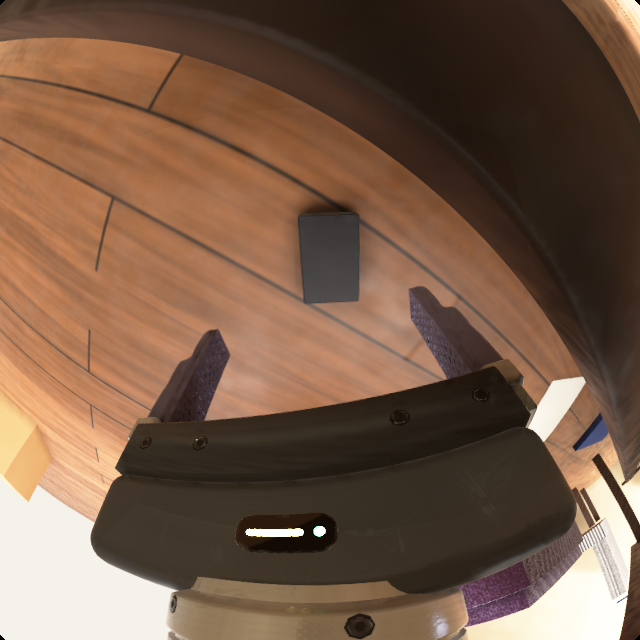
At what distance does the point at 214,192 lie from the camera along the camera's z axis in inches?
11.55

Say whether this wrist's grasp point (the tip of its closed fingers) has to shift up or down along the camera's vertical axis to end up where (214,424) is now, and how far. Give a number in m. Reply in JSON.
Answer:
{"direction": "down", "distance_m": 0.026}

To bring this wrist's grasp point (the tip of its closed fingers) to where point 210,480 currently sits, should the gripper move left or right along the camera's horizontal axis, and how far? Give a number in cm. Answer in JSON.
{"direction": "left", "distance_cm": 2.2}

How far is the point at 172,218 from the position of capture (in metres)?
0.305

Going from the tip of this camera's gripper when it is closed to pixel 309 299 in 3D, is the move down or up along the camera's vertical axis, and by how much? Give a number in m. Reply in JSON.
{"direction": "up", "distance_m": 0.028}

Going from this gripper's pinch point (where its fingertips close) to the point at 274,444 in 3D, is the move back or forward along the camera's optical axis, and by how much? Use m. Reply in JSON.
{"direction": "back", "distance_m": 0.095}

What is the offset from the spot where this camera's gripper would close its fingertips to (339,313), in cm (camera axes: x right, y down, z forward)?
(3.1, -1.1, 22.6)

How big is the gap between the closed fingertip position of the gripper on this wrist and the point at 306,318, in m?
0.229

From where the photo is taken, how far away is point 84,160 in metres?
0.244

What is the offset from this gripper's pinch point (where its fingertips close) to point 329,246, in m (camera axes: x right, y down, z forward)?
(0.015, -0.087, 0.152)

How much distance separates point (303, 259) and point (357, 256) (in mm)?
64

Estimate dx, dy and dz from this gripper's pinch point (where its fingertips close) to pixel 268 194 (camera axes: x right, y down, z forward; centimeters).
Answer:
(-5.9, -15.4, 14.6)

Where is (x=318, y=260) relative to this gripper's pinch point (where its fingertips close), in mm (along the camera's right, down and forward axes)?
(2, -72, 160)

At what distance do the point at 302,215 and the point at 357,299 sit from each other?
124mm

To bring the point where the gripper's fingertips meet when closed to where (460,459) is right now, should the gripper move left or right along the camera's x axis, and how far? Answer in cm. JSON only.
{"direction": "right", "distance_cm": 3.1}

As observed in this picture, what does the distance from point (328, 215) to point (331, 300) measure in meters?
0.105

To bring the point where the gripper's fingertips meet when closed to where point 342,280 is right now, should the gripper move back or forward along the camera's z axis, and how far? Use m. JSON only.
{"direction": "forward", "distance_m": 0.173}

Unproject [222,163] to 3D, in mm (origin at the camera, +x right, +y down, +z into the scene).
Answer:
(-119, -190, 277)

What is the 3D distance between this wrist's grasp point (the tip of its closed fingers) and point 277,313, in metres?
0.231

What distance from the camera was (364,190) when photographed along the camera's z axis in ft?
0.981
